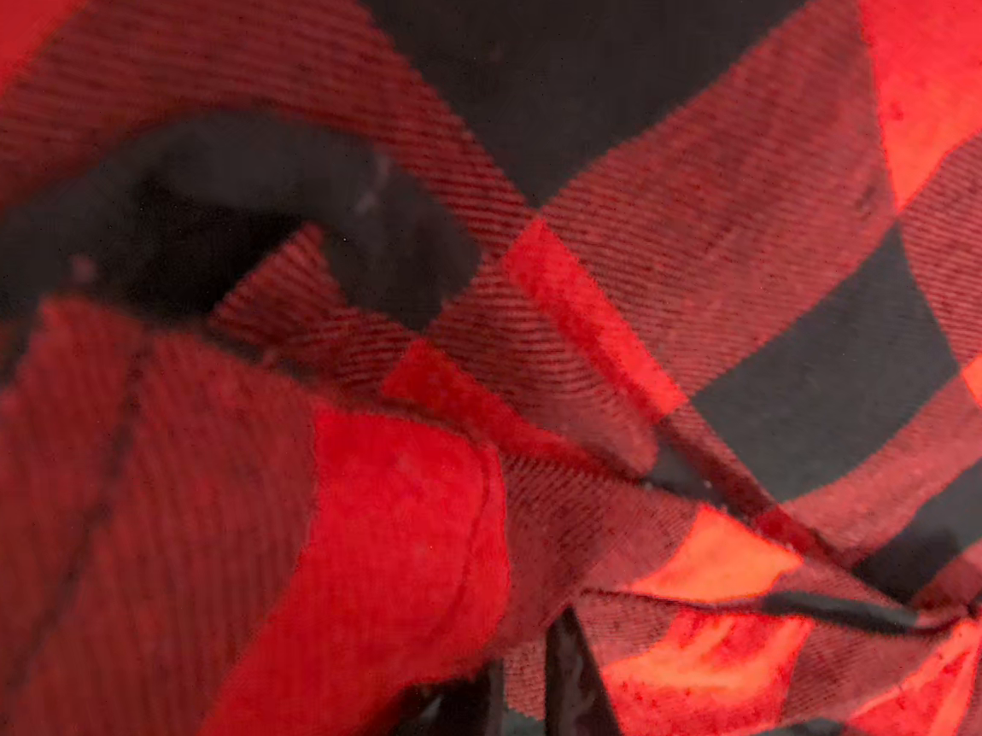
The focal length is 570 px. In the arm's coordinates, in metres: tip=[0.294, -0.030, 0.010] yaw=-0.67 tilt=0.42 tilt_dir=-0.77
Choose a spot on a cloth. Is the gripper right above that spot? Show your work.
Cloth: pixel (803, 303)
Going straight down, the gripper lands at: (523, 635)
Gap right in the image: about 0.041 m
Gap up in the image: about 0.052 m
Image right, in the arm's axes = (cos(yaw), sin(yaw)) = (cos(-0.67), sin(-0.67)) = (0.784, -0.621)
Image up, in the arm's axes = (-sin(yaw), cos(yaw)) = (0.621, 0.784)
Move = gap right * image right + gap up * image up = 0.041 * (0.784, -0.621) + 0.052 * (0.621, 0.784) = (0.064, 0.015) m
New position = tip + move = (0.294, -0.030) + (0.064, 0.015) = (0.358, -0.015) m
Length of the move = sqrt(0.064^2 + 0.015^2) = 0.066 m
Lined up (within 0.02 m)? 0.066 >= 0.02, so no
